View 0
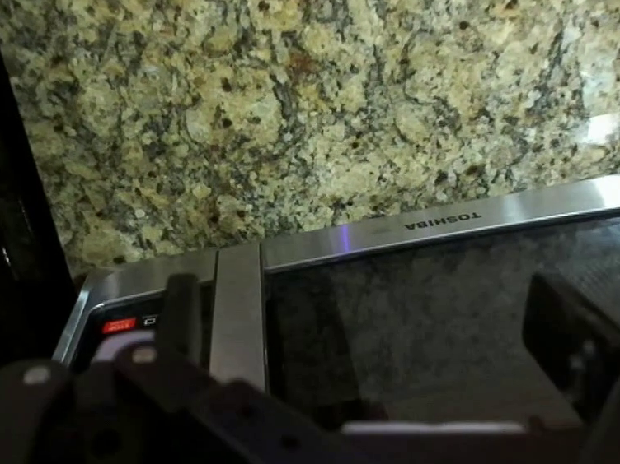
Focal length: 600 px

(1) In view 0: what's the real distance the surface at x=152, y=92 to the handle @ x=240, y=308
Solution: My estimate is 7.3 inches.
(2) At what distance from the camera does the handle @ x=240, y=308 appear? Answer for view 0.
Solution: Estimated at 11.6 inches.
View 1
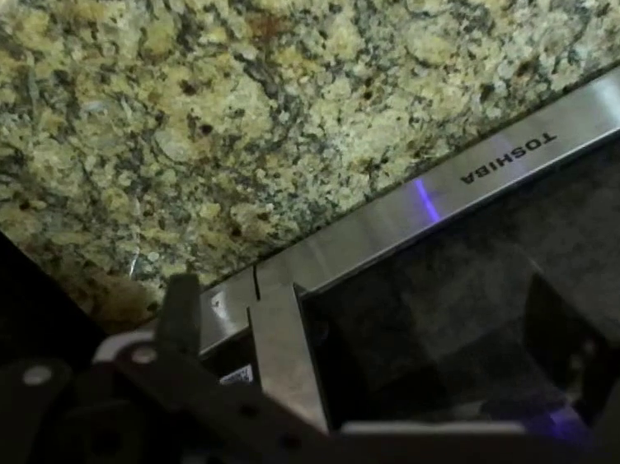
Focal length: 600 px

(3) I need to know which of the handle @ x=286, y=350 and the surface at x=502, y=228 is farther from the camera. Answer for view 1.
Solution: The surface at x=502, y=228 is further away.
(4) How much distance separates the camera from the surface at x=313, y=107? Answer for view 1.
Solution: Maybe 13.5 inches.
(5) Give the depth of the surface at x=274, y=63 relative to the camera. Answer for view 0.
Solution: 15.9 inches.
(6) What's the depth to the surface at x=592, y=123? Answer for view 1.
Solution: I'd estimate 12.4 inches.
